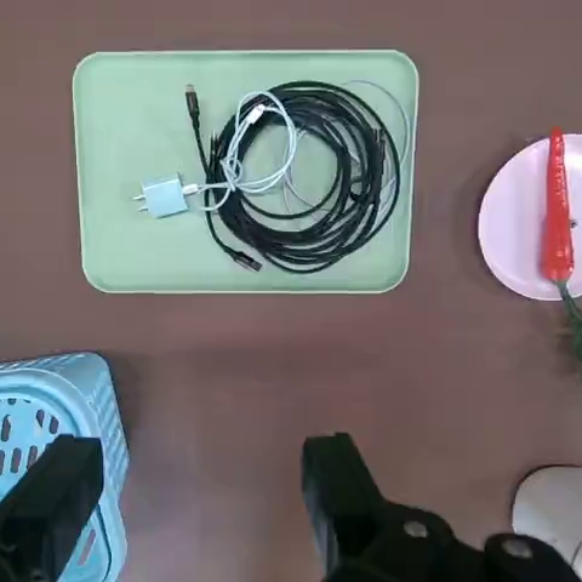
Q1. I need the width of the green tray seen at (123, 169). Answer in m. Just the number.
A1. 0.269

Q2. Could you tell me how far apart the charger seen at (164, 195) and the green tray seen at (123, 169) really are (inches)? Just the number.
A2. 2.2

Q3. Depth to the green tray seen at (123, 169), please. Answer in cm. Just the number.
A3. 53.7

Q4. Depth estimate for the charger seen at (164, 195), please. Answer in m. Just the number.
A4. 0.539

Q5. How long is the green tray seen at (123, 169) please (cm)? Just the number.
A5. 38.3

